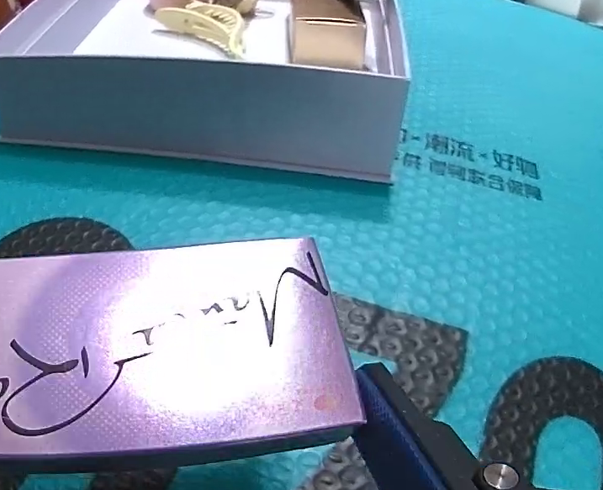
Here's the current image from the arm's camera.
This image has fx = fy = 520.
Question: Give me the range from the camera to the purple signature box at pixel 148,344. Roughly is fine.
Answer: about 0.10m

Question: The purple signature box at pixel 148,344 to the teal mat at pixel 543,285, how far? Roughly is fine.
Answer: about 0.18m

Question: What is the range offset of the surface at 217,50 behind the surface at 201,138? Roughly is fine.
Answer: about 0.08m

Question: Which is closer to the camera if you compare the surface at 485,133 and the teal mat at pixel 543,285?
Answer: the teal mat at pixel 543,285

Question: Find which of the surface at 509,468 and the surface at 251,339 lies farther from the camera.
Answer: the surface at 251,339

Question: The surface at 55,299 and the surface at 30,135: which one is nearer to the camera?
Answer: the surface at 55,299

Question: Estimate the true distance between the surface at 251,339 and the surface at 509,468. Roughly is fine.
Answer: about 0.06m

